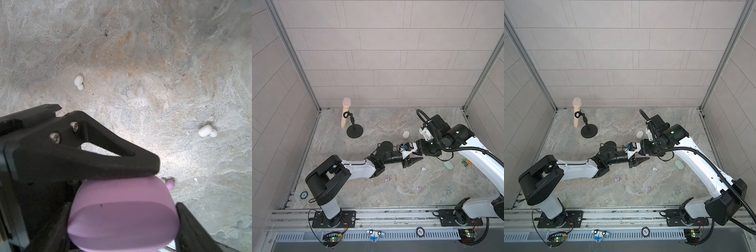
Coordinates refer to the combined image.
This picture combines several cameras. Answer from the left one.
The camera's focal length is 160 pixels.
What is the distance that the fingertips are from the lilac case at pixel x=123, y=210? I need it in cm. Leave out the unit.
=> 1.9
